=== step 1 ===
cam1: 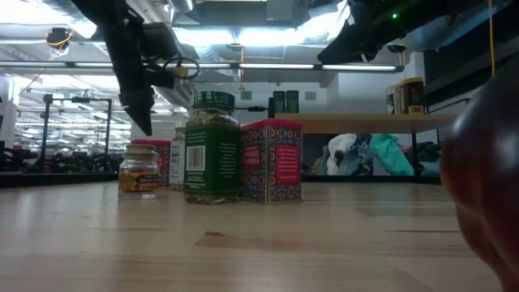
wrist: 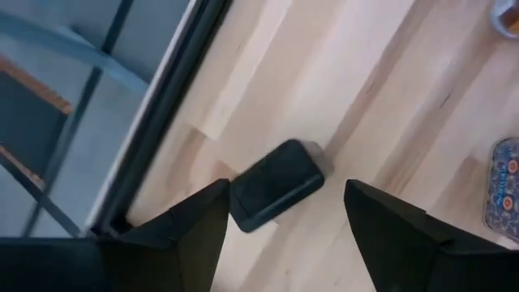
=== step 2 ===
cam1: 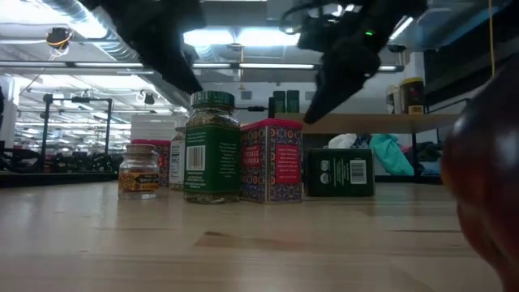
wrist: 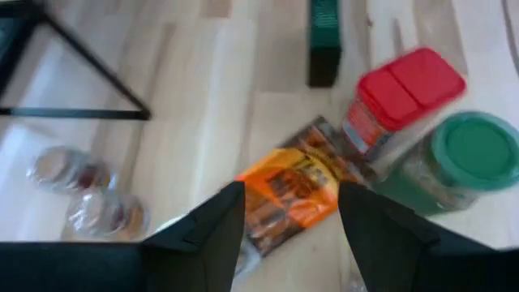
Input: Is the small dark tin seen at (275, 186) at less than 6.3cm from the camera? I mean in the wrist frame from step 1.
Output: no
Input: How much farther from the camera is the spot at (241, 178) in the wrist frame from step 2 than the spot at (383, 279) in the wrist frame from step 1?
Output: 15.7cm
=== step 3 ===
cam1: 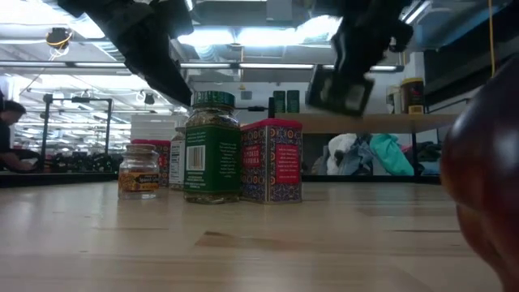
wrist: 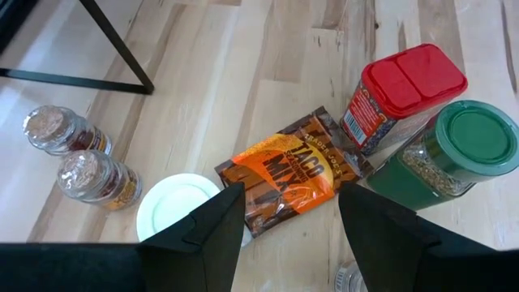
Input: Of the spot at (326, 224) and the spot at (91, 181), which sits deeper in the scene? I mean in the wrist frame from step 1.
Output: the spot at (91, 181)
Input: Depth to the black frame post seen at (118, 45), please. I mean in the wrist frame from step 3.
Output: approx. 22.0cm
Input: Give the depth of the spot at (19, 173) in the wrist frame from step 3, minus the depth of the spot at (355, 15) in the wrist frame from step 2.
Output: -5.6cm
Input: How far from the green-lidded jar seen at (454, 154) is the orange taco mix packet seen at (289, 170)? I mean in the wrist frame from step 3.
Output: approx. 12.2cm
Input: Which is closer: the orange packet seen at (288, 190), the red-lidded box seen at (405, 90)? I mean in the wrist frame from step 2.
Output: the red-lidded box
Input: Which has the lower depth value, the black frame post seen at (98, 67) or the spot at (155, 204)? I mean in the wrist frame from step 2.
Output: the black frame post seen at (98, 67)
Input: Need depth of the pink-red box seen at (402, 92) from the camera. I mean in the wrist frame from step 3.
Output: approx. 18.0cm
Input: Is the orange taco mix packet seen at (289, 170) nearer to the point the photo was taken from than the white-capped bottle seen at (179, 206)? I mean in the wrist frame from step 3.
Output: no
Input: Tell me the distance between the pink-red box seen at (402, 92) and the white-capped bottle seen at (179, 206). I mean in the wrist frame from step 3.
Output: approx. 16.1cm
